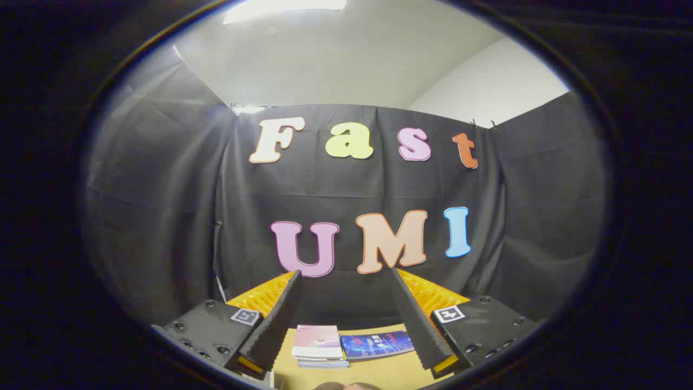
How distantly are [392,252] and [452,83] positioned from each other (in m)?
2.321

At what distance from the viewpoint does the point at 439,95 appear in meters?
1.697

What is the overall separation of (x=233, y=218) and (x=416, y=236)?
0.934 m

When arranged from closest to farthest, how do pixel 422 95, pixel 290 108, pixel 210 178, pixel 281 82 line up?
pixel 210 178, pixel 290 108, pixel 281 82, pixel 422 95

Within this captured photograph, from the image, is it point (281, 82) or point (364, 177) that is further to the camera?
point (281, 82)

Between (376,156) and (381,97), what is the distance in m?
1.979

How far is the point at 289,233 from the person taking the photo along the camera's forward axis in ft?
2.623

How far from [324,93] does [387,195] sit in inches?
83.81

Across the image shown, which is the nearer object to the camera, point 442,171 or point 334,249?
point 334,249

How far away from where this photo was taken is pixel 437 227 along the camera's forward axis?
0.871 m

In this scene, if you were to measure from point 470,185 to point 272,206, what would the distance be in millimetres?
1179

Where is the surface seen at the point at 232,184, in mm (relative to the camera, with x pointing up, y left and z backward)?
(107, 626, -780)

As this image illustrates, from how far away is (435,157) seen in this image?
0.963 meters

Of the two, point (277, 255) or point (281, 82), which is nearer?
point (277, 255)

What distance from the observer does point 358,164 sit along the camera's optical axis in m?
0.882

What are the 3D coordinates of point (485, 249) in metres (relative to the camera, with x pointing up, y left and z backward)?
(-0.344, -0.843, -0.843)

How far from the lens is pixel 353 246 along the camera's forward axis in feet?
2.663

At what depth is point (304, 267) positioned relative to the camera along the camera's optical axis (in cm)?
78.2

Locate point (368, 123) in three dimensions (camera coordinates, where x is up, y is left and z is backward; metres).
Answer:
(0.523, -0.097, -0.938)

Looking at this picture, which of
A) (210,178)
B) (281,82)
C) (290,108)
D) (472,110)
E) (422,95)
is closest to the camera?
(210,178)

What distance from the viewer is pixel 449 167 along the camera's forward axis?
3.162ft

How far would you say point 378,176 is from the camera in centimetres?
87.9

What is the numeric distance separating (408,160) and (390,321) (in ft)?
3.474
